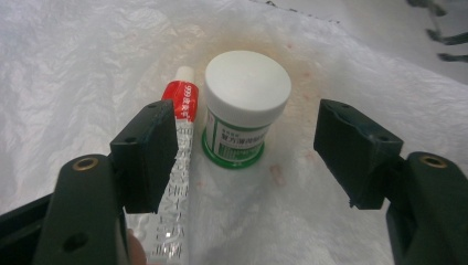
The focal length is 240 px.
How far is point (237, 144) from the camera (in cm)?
12.2
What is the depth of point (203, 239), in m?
0.116
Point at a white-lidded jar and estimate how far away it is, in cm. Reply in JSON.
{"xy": [247, 86], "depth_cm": 10.6}
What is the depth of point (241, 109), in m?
0.101
